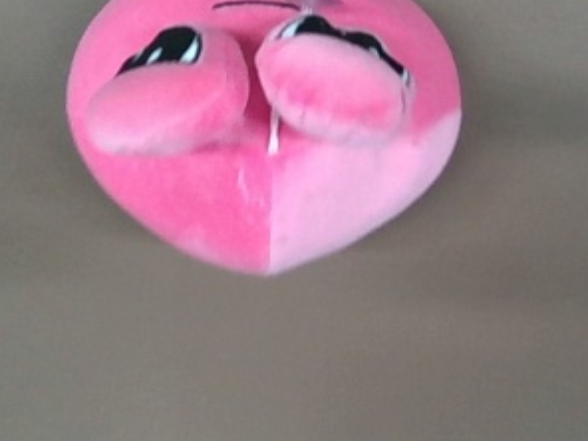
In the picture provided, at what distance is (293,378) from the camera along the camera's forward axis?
508mm

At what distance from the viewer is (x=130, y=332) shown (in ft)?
1.646

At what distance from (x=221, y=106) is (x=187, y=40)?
29 millimetres

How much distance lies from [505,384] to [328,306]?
132 mm

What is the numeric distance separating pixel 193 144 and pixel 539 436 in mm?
365

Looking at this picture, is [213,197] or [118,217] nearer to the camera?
[213,197]

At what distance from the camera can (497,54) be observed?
1.413ft

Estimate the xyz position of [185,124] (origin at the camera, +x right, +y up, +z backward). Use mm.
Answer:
(-35, 31, -257)

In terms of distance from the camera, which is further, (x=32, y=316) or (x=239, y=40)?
(x=32, y=316)

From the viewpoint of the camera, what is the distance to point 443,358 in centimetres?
49.9

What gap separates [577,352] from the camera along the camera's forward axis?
492mm

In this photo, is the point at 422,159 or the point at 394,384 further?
the point at 394,384

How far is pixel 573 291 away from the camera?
47.7cm

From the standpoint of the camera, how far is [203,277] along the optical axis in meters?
0.485

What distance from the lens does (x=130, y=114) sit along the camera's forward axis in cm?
25.7

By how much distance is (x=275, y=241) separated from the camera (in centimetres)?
34.6

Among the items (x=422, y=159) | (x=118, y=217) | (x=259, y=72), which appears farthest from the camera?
(x=118, y=217)

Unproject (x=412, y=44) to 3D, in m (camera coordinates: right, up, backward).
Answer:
(0.054, 0.079, -0.349)

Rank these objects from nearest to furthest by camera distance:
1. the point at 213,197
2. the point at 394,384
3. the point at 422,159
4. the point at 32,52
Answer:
the point at 213,197
the point at 422,159
the point at 32,52
the point at 394,384

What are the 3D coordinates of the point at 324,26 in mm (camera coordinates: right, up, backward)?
(11, 67, -272)

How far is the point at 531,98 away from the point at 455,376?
18.7 cm

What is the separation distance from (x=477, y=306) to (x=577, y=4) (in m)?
0.189

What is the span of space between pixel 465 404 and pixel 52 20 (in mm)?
350
